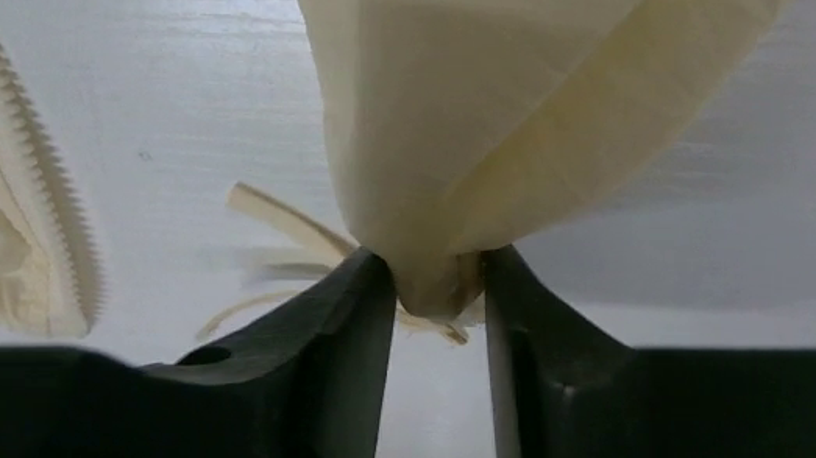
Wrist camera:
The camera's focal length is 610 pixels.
What direction, left or right, puts the gripper in line with the zipper teeth at 46,195?
left
How far away does the zipper teeth at 46,195 sit from the point where this was shot (cm)? A rough figure will do.
16
